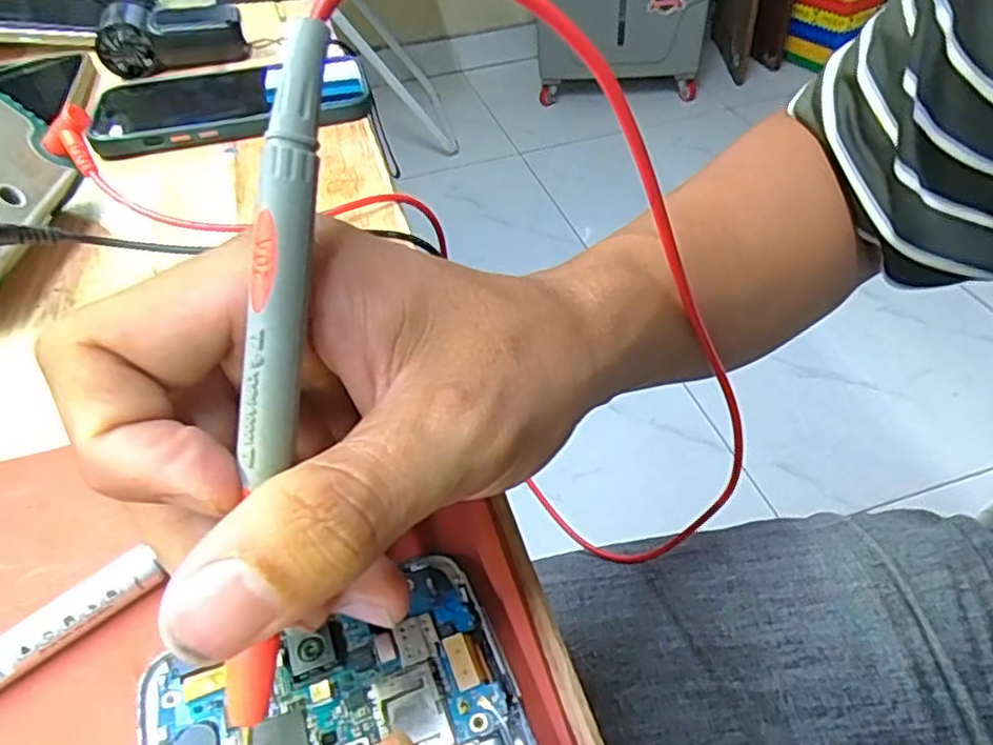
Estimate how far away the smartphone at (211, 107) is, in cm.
40.0
